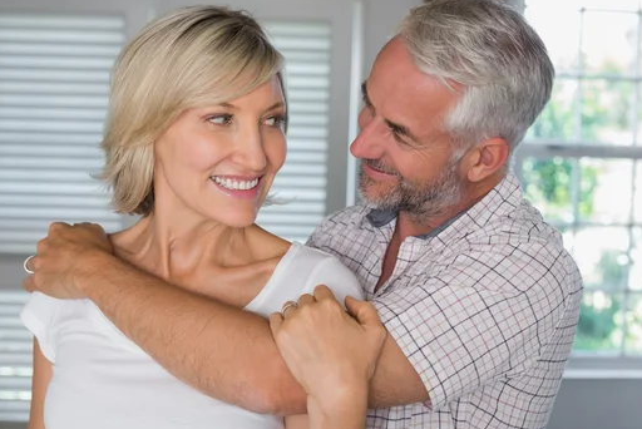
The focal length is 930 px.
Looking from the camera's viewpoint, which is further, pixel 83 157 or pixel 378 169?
pixel 83 157

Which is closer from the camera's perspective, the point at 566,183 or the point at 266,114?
the point at 266,114

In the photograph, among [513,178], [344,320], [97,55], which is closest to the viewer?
[344,320]

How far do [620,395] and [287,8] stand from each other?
2.22 meters

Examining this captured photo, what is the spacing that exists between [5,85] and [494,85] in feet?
8.05

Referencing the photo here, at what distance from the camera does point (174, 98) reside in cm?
159

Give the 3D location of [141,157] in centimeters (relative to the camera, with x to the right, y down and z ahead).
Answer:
(-33, -11, 173)

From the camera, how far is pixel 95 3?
3.68 meters

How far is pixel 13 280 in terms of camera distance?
3791 millimetres

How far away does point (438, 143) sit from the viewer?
1926 mm

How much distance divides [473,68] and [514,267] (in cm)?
44

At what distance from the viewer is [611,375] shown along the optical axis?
163 inches

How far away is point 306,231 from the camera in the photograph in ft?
12.5

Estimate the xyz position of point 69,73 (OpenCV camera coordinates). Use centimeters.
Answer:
(-100, -56, 371)

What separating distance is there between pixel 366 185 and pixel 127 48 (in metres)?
0.59

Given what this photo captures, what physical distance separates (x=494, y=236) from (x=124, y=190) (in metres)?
0.71

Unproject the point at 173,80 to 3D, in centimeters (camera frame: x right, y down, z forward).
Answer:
(-25, -23, 158)

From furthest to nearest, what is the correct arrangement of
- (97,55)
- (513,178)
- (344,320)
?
(97,55)
(513,178)
(344,320)

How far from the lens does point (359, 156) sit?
196cm

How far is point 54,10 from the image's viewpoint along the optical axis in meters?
3.67

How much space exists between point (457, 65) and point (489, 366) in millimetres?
615

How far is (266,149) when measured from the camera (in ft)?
5.40

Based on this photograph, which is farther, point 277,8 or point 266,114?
point 277,8
